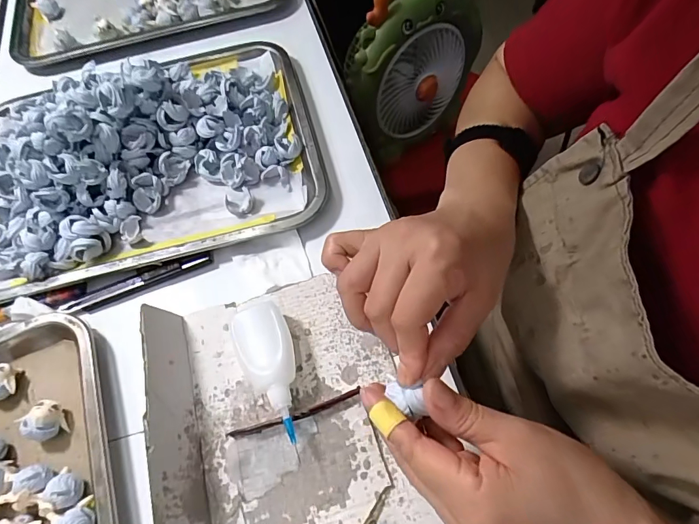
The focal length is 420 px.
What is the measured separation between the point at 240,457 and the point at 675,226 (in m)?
0.298

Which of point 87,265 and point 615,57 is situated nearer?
point 615,57

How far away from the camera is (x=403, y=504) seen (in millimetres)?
279

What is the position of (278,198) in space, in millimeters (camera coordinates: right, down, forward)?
(-68, -60, 401)

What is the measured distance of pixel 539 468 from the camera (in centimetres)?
19.7

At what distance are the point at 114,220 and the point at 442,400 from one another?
0.329 metres

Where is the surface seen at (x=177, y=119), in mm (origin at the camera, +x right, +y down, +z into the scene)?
(-161, -133, 392)

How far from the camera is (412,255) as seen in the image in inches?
8.52

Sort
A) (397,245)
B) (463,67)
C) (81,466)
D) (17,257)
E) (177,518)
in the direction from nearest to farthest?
(397,245)
(177,518)
(81,466)
(17,257)
(463,67)

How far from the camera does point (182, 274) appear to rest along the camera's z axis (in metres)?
0.371

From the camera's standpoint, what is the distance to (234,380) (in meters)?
0.325

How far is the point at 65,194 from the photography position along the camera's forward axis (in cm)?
36.7

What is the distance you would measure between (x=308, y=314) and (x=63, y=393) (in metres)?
0.198

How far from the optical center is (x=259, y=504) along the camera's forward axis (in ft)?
0.924

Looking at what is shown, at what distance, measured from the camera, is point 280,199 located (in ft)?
1.313

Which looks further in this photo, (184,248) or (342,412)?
(184,248)

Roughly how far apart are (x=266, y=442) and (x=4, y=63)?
591 millimetres

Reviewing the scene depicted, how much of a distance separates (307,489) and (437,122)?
58.9cm

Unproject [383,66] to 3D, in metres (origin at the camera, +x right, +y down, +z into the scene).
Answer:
(0.045, -0.257, 0.550)

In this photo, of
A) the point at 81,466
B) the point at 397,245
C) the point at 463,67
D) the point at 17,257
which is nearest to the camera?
the point at 397,245

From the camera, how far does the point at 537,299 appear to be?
0.866 feet

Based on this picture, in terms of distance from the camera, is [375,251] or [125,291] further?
[125,291]

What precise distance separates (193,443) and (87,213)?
233 mm
